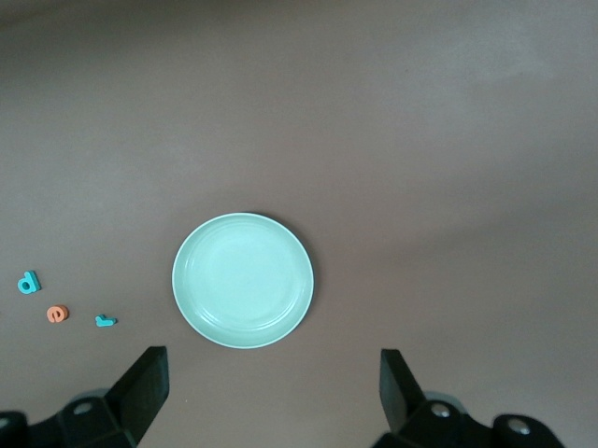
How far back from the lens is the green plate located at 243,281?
529 mm.
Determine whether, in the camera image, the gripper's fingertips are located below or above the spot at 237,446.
Above.
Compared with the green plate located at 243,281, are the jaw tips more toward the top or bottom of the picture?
Bottom.
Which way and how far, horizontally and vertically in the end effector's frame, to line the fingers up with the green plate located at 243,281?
Left by 70 mm, down by 64 mm.
